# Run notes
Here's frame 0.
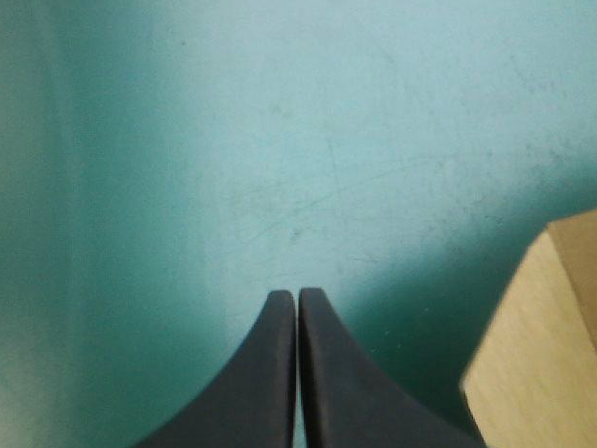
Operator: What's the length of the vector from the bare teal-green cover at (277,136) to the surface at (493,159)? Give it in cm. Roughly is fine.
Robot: ~15 centimetres
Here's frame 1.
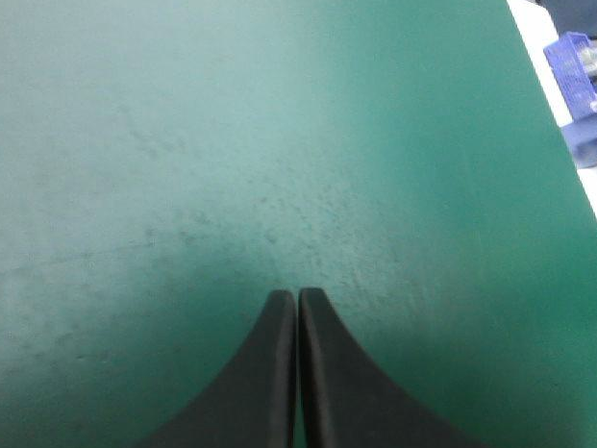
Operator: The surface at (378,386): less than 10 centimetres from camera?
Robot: yes
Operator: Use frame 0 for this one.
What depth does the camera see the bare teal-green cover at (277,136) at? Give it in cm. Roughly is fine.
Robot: ~30 centimetres
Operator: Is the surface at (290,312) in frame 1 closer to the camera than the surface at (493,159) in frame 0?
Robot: yes
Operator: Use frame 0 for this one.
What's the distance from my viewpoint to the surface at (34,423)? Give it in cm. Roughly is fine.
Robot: ~23 centimetres
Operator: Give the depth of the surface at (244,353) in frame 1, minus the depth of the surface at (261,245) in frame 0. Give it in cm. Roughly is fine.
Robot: -19 centimetres
